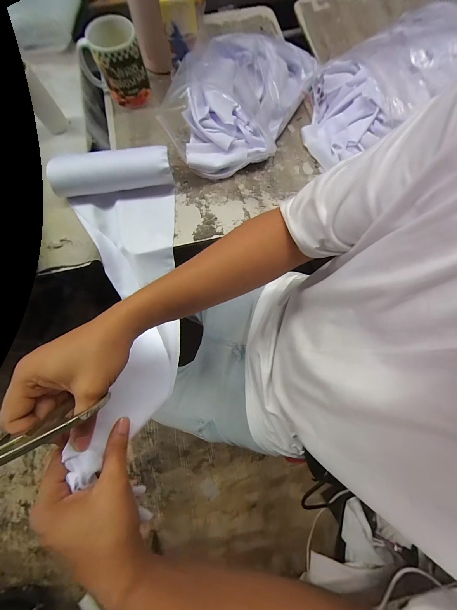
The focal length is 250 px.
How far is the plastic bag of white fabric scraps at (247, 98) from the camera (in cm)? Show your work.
Opposite edges: (269, 35), (194, 173)
Real size ~ 27.5 cm
Size in the image = sqrt((269 - 194)**2 + (173 - 35)**2) = 157 px
Distance from the camera = focal length * real size / size in the image = 250 * 27.5 / 157 = 43.8 cm
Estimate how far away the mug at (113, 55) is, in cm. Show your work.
Opposite edges: (104, 15), (130, 107)
Real size ~ 17.6 cm
Size in the image = sqrt((130 - 104)**2 + (107 - 15)**2) = 96 px
Distance from the camera = focal length * real size / size in the image = 250 * 17.6 / 96 = 45.8 cm
